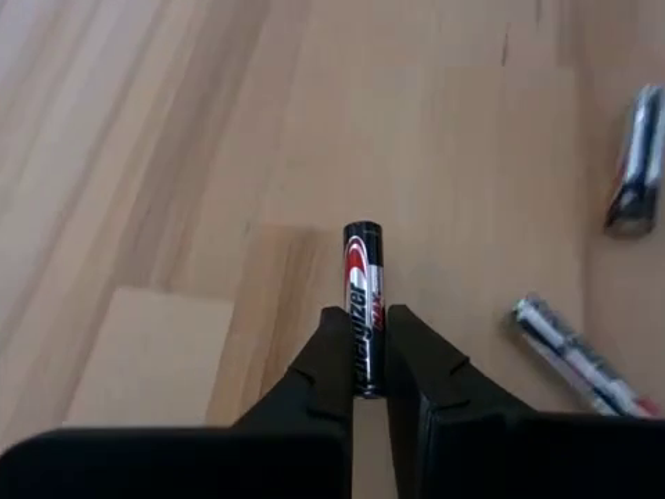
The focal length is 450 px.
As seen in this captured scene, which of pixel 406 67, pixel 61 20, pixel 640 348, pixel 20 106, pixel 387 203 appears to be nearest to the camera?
pixel 640 348

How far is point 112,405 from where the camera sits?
125 millimetres

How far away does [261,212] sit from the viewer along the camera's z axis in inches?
5.66

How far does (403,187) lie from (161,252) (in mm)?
80

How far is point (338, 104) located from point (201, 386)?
0.336 ft

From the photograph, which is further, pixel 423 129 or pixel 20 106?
pixel 20 106

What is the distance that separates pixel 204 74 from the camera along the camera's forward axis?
0.570ft

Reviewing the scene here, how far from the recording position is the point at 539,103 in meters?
0.14

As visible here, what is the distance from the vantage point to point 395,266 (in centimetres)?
12.9

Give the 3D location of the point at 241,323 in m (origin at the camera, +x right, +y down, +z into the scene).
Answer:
(-0.027, 0.022, 0.129)

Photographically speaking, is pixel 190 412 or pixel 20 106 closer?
pixel 190 412

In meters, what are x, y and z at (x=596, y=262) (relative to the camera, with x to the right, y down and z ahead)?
(0.070, 0.004, 0.122)

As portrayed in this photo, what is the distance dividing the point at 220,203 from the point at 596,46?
0.437ft

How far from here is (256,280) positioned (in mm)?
134

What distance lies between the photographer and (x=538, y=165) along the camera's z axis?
0.445 feet

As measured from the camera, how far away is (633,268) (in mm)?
120

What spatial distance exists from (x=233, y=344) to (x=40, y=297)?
72 millimetres

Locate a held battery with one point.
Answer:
(362,308)
